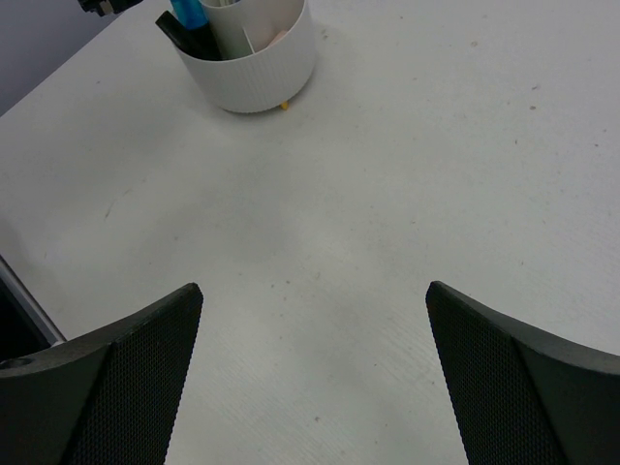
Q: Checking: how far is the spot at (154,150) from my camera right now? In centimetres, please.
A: 45.5 cm.
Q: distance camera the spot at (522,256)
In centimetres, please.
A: 34.1 cm.
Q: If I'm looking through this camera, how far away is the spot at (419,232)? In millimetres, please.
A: 364 mm.
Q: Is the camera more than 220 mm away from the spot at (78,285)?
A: Yes.
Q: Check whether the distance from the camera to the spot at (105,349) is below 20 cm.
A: Yes.
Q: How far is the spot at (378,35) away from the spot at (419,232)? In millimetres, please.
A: 269 mm.
